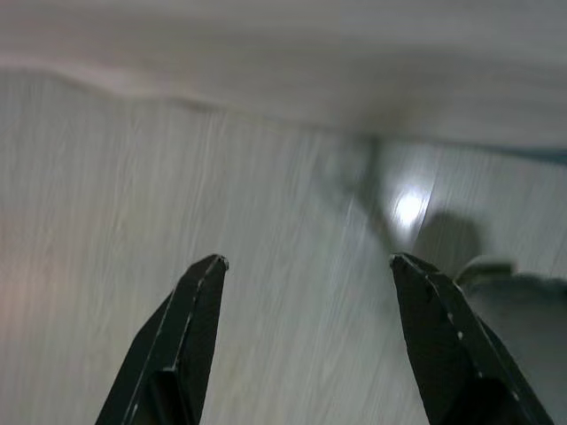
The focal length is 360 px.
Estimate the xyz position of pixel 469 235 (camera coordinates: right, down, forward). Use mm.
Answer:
(271, 36, 532)

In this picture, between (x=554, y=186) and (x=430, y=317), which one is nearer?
(x=430, y=317)

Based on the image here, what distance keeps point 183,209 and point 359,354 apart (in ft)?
1.255

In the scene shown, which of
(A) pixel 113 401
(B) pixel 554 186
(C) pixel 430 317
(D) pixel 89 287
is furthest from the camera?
(D) pixel 89 287

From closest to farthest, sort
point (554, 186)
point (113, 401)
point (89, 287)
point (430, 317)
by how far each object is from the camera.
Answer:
point (113, 401)
point (430, 317)
point (554, 186)
point (89, 287)

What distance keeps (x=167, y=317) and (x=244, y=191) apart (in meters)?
0.539

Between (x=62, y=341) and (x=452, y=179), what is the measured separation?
2.594ft

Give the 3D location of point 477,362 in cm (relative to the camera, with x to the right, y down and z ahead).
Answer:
(3.6, 2.9, 6.8)

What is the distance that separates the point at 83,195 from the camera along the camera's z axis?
0.695m

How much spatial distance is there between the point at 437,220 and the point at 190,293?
524 mm

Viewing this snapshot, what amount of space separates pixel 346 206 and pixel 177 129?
0.325 metres

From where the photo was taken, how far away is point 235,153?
2.011 feet

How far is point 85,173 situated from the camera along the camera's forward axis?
0.690 metres

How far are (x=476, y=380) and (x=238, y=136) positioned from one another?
1.895 ft

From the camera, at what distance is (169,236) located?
25.51 inches

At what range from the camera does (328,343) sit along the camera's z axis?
58.4 cm

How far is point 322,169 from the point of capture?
1.919 feet

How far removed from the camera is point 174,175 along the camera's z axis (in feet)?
2.110

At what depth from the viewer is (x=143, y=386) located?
2.48 inches

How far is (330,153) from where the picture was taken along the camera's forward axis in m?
0.584

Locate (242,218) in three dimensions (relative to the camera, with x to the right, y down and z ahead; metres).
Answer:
(-0.075, 0.012, 0.615)

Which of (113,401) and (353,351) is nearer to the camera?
(113,401)

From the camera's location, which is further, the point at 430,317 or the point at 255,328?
the point at 255,328
